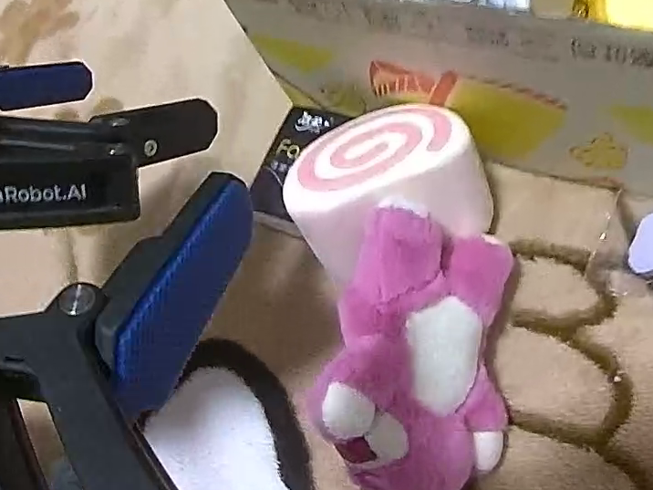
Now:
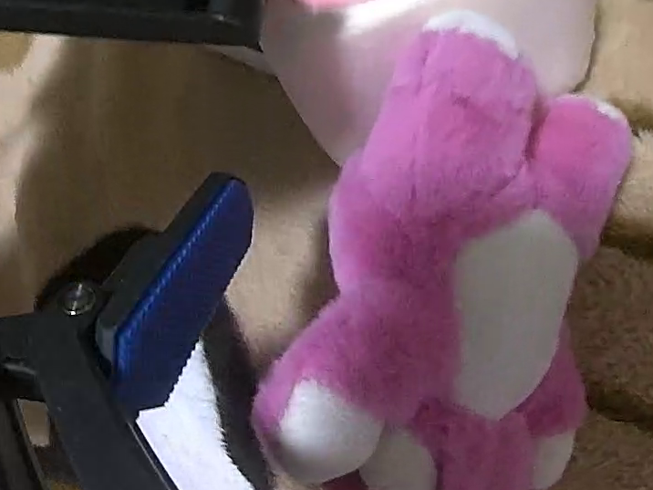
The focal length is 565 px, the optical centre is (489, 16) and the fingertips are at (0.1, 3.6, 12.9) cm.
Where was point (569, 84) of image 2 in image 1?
[480, 229]
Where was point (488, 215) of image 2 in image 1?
[420, 299]
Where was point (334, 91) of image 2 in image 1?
[334, 240]
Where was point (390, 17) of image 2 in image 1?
[360, 197]
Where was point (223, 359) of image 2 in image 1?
[280, 417]
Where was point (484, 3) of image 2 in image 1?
[411, 187]
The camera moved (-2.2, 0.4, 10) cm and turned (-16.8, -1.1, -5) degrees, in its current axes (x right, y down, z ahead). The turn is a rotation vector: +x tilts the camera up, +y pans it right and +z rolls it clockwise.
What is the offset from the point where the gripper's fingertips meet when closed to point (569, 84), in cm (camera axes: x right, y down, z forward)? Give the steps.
In image 1: (480, 229)
Lens distortion: small
Without the rotation = (480, 229) rotated by (16.8, 1.1, 5) degrees = (481, 53)
Parallax in x = 481 − 569 = -88 px
Pixels from centre = 481 − 489 = -8 px
Depth = (focal length × move right − pixels from centre × move ahead) ÷ parallax = (565 × (-2.2) − (-8) × 10) ÷ (-88) = (-1243 − (-80)) ÷ (-88) = -1163 ÷ (-88) = 13.2 cm
Right of the camera = (x − centre x) × depth ÷ focal length = (569 − 489) × 13.2 ÷ 565 = 1.9 cm
Down from the camera = (y − centre y) × depth ÷ focal length = (84 − 16) × 13.2 ÷ 565 = 1.6 cm
From the fingertips = (right, down, depth) − fingertips = (1.9, 1.6, 13.2) − (0.1, 3.6, 12.9) = (1.8, -2.0, 0.3) cm
Between the fingers? no
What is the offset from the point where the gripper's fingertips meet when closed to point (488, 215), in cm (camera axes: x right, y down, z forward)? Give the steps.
In image 1: (420, 299)
Lens distortion: too large to triangulate
Estimated depth ≈ 9.3 cm
Right of the camera = (x − centre x) × depth ÷ focal length = (488 − 489) × 9.3 ÷ 565 = 0.0 cm
Down from the camera = (y − centre y) × depth ÷ focal length = (215 − 16) × 9.3 ÷ 565 = 3.3 cm
From the fingertips = (right, down, depth) − fingertips = (0.0, 3.3, 9.3) − (0.1, 3.6, 12.9) = (-0.1, -0.3, -3.6) cm
Between the fingers? maybe
